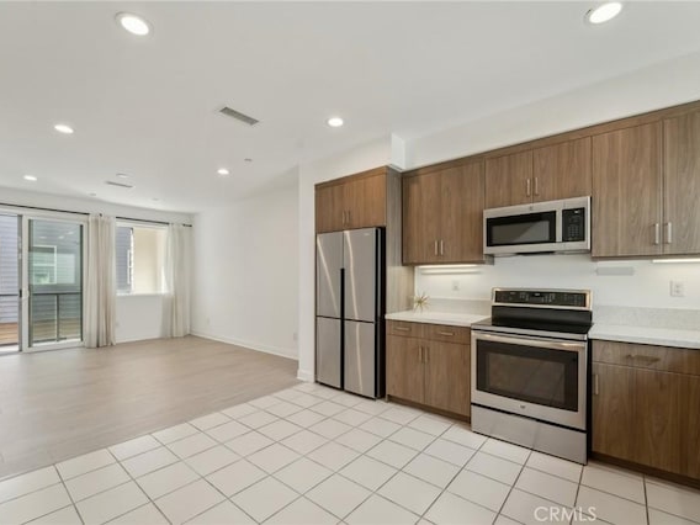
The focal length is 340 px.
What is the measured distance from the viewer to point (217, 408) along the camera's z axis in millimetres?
3276

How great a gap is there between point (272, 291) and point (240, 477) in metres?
3.65

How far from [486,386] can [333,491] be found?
146 cm

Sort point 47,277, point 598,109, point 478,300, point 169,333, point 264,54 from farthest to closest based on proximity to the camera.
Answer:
1. point 169,333
2. point 47,277
3. point 478,300
4. point 598,109
5. point 264,54

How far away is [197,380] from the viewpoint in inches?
163

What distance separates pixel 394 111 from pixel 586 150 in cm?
150

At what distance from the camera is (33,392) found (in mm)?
3626

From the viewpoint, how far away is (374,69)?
7.64 feet

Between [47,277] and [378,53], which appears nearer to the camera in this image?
[378,53]

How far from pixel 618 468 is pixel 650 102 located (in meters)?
2.49

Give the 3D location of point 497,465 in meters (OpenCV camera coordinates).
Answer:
(1.00, 1.39, 2.37)

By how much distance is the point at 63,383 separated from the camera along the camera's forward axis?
3931mm

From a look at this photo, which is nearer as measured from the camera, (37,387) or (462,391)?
(462,391)

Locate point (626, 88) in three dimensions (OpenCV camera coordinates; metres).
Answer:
(1.97, -1.25, 2.53)

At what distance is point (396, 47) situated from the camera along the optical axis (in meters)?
2.11

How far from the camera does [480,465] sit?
2.37 m

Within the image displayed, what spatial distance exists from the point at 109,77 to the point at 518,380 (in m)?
3.70

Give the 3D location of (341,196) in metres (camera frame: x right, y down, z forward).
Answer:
(-0.10, -0.75, 3.83)

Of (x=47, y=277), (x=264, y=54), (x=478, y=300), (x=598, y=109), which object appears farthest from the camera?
(x=47, y=277)

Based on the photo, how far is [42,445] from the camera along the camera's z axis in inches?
98.6

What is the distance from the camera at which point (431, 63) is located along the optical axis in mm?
2290

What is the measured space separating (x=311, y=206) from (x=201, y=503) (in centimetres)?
311

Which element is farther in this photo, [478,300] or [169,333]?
[169,333]
